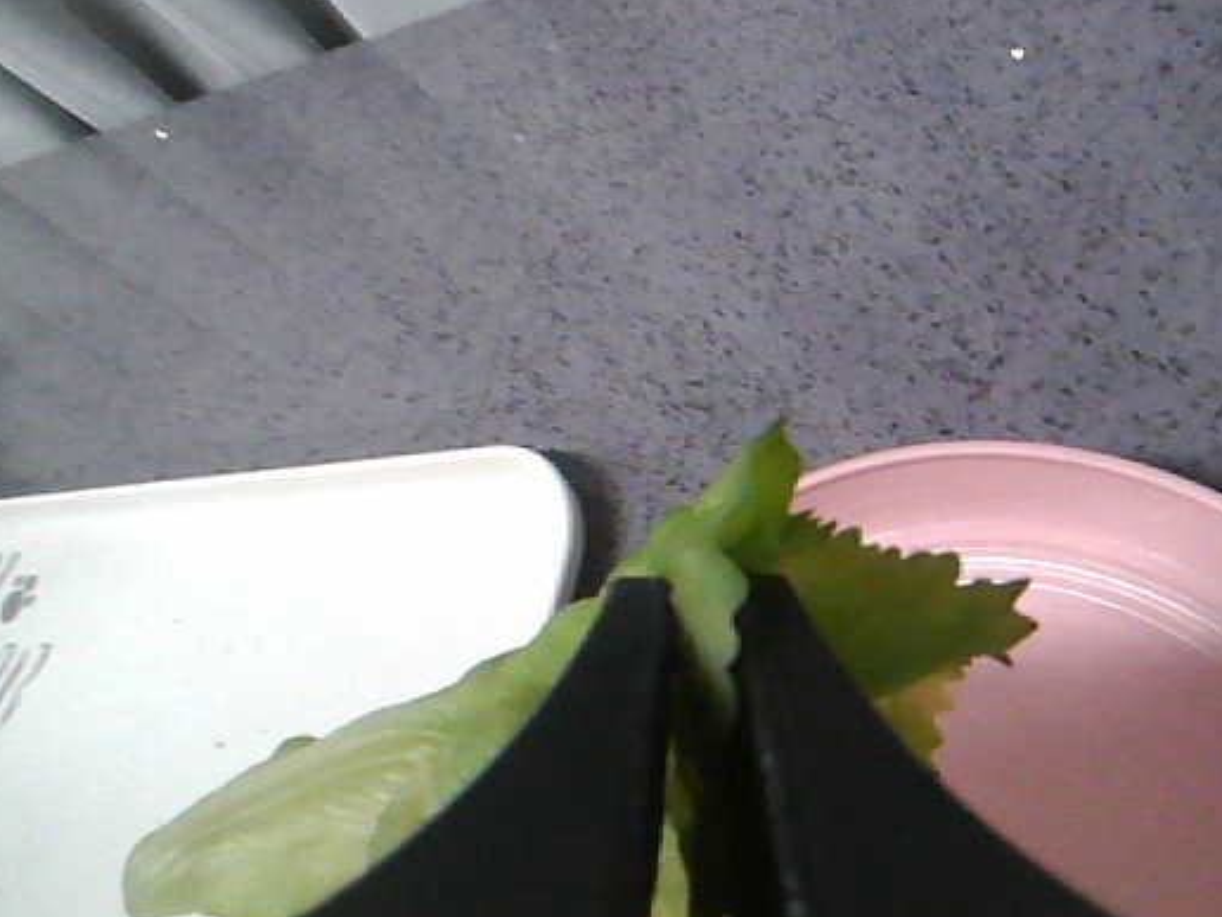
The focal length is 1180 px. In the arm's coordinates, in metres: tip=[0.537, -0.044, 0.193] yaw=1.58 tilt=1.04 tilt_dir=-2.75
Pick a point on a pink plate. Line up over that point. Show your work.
Pink plate: pixel (1220, 738)
Spot straight below the gripper: (1069, 868)
Error right in the image ≈ 0.031 m
Error up in the image ≈ 0.019 m
Image right, in the arm's axes = (cos(yaw), sin(yaw)) = (cos(1.58), sin(1.58)) = (-0.009, 1.000)
Image up, in the arm's axes = (-sin(yaw), cos(yaw)) = (-1.000, -0.009)
Move = error right × image right + error up × image up = 0.031 × (-0.009, 1.000) + 0.019 × (-1.000, -0.009) = (-0.019, 0.031) m
Target = tip + move = (0.537, -0.044) + (-0.019, 0.031) = (0.518, -0.013) m
Distance to move = √((-0.019)² + 0.031²) = 0.036 m
Lined up already (within 0.02 m)? 0.036 ≥ 0.02, so no
